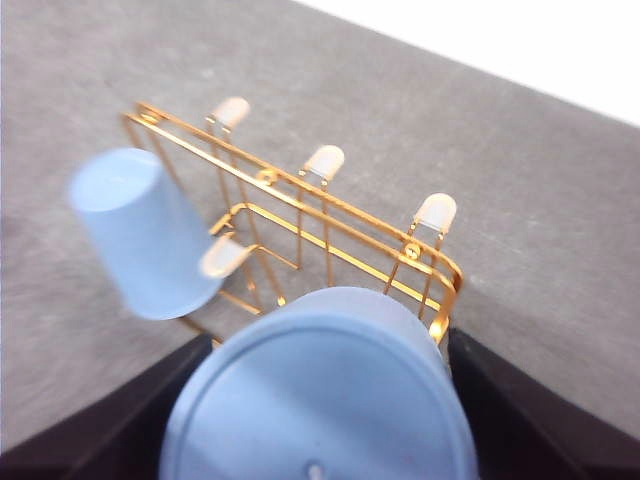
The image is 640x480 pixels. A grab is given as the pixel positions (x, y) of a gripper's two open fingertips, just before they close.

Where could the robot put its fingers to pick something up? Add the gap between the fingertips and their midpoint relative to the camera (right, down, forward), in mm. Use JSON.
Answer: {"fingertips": [[264, 260], [352, 185]], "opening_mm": 73, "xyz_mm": [-11, -10, 264]}

